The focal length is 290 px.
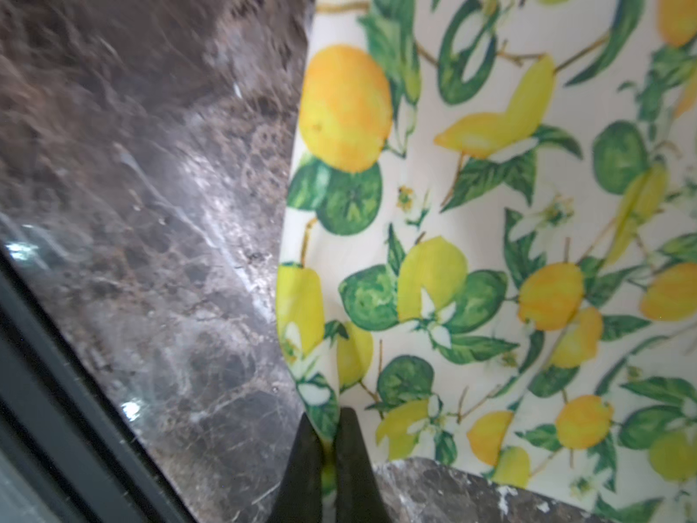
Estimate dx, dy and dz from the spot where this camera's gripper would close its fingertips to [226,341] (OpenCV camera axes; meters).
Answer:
(-0.044, -0.019, 0.024)

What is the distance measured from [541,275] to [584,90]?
0.194 feet

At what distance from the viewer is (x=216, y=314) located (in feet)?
0.38

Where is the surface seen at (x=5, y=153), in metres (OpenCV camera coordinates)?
(-0.128, -0.038, 0.100)

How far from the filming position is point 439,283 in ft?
0.36

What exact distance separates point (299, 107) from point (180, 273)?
0.07 meters

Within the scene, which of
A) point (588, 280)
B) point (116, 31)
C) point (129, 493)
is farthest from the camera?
point (129, 493)

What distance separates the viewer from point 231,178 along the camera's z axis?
10.4cm

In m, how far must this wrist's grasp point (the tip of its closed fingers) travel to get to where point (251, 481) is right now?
0.07

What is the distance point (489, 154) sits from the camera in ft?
0.34

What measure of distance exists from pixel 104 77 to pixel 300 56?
6.8 centimetres

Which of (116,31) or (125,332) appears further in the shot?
(125,332)

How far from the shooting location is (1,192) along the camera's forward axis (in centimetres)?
10.3

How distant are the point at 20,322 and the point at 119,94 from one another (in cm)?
9.8

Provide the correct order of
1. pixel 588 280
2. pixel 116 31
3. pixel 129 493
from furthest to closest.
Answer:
pixel 129 493, pixel 588 280, pixel 116 31

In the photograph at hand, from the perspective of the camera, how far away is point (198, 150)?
0.10 metres

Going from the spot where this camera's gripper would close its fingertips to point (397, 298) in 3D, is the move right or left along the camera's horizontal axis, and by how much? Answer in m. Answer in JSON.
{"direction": "right", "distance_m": 0.025}

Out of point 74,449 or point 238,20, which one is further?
point 74,449

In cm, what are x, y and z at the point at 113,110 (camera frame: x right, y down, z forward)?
(-8.3, -5.0, 9.8)

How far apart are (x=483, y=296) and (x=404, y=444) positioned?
2.61 inches

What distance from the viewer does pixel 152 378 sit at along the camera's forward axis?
12.2cm

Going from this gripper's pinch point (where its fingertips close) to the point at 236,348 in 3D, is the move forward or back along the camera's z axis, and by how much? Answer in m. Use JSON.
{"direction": "forward", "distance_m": 0.025}

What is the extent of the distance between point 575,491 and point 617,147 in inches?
5.31

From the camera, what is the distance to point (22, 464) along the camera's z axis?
0.13 m

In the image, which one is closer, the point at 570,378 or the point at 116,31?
the point at 116,31

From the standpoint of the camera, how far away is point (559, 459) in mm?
131

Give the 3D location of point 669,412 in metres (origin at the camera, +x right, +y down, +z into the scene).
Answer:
(0.129, 0.057, 0.127)
